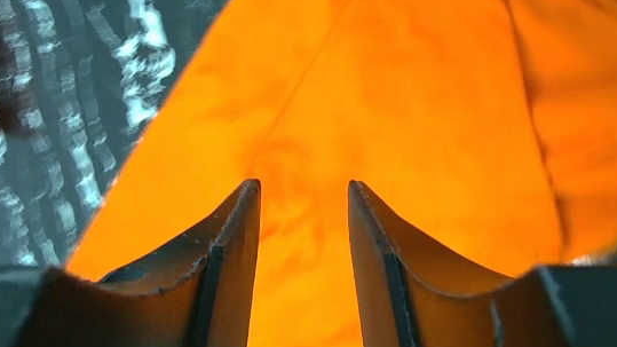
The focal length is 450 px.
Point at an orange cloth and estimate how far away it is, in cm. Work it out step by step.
Position in the image: (395, 57)
Edges: (213, 22), (581, 257)
Span in pixels = sqrt((581 - 213)**2 + (257 - 22)**2) = 437 px
Physical span ~ 24.7 cm
Distance from the camera = focal length * physical span / span in pixels = 450 * 24.7 / 437 = 25.4 cm
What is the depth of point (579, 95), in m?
0.20
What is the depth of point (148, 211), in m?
0.38
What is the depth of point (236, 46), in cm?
28.7
